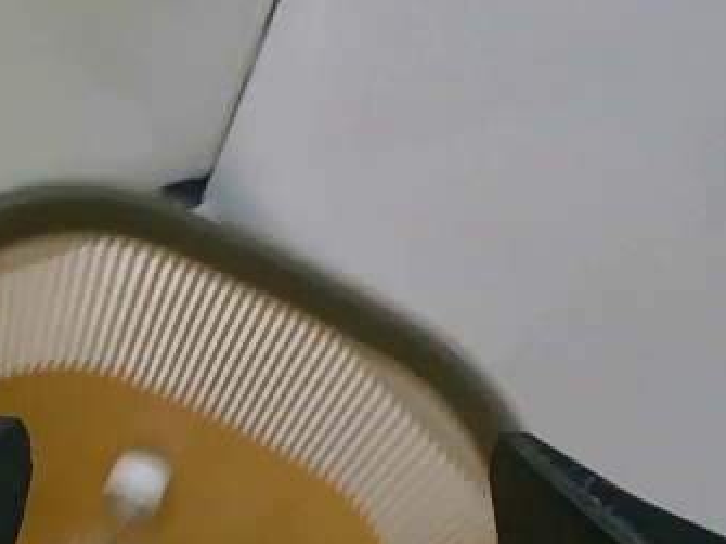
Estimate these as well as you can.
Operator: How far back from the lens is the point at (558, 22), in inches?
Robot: 22.8 inches.
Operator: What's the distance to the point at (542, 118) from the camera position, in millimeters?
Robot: 603 millimeters.
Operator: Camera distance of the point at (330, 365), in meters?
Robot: 0.376 meters.
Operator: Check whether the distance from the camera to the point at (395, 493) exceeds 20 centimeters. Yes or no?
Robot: Yes.
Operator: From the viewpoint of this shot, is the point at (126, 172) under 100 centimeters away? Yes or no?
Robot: Yes.
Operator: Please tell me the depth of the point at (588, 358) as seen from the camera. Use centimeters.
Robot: 63.1 centimeters.
